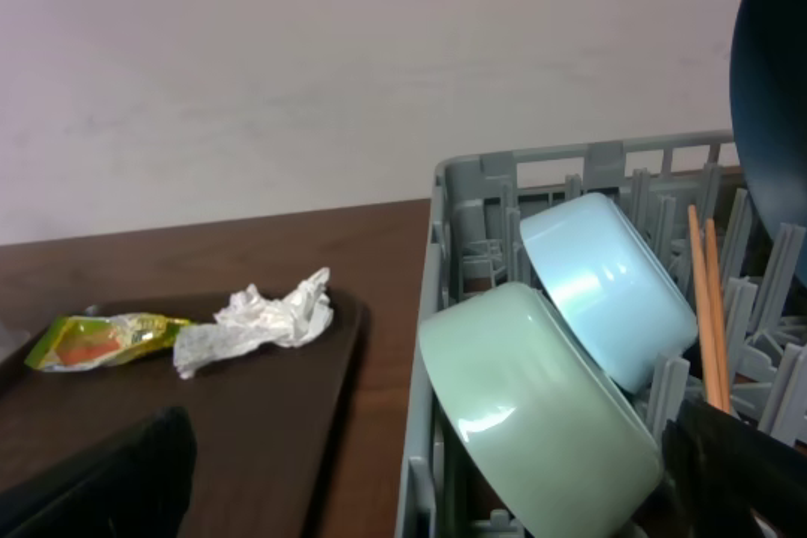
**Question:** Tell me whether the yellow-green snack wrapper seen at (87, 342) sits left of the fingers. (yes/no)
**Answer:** yes

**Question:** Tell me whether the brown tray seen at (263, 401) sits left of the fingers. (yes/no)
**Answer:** yes

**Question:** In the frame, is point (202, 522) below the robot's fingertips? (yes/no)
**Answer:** yes

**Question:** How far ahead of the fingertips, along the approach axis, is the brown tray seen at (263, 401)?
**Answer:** 19.9 centimetres

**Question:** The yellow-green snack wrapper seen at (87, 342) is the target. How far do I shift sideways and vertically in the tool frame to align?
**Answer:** 28.5 centimetres to the left; 15.6 centimetres down

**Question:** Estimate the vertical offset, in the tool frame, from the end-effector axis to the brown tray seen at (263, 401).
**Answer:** 15.7 centimetres down

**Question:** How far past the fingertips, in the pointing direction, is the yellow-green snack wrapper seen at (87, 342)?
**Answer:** 26.8 centimetres

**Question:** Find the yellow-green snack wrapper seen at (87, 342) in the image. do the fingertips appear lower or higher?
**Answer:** lower

